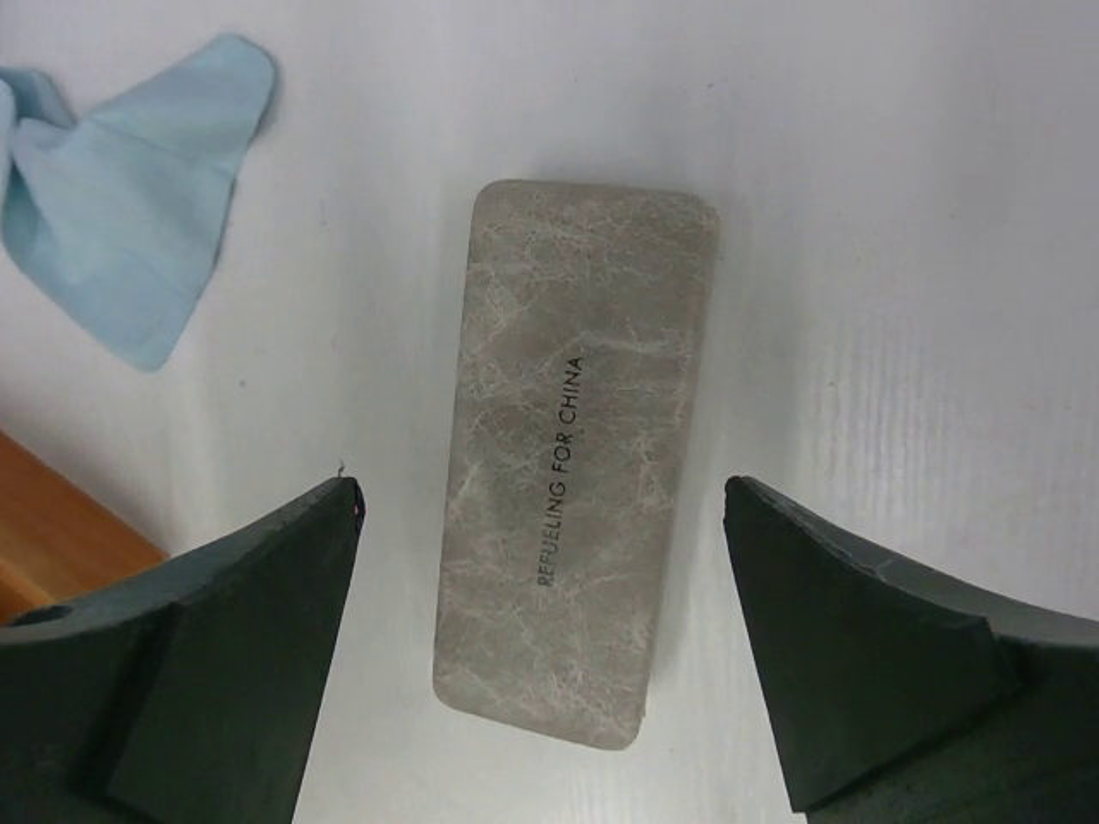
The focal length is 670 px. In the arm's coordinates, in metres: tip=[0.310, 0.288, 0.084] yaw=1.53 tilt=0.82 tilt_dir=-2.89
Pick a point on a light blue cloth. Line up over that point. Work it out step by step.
Light blue cloth: at (115, 205)
Spot straight below the gripper: (579, 462)
Gap right in the image ≈ -0.170 m
Gap up in the image ≈ 0.080 m
Image right, in the arm's axes = (cos(yaw), sin(yaw)) = (cos(1.53), sin(1.53)) = (0.041, 0.999)
Image up, in the arm's axes = (-sin(yaw), cos(yaw)) = (-0.999, 0.041)
Move = gap right * image right + gap up * image up = -0.170 * (0.041, 0.999) + 0.080 * (-0.999, 0.041) = (-0.087, -0.167) m
Target = tip + move = (0.310, 0.288) + (-0.087, -0.167) = (0.223, 0.121) m
Distance to move = sqrt((-0.087)^2 + (-0.167)^2) = 0.188 m
Lined up before the move (within 0.02 m)? 0.188 >= 0.02, so no
